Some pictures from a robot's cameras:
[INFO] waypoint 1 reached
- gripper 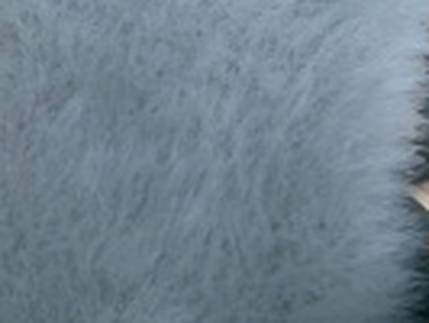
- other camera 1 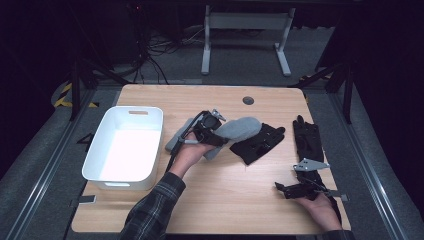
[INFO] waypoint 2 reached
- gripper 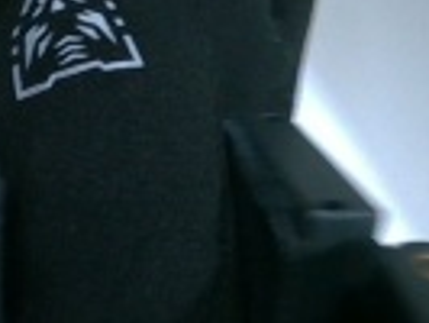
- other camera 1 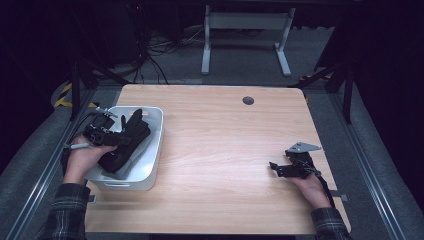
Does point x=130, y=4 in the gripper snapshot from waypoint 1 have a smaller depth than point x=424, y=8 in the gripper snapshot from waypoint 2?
yes
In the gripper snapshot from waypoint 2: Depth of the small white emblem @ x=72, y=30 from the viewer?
95 millimetres
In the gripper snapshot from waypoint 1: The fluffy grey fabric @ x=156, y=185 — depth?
79 millimetres
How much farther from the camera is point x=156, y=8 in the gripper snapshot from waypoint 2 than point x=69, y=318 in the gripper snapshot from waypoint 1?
25 millimetres
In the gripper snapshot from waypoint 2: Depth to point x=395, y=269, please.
81 millimetres
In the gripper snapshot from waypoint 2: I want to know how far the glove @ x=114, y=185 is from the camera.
88 millimetres
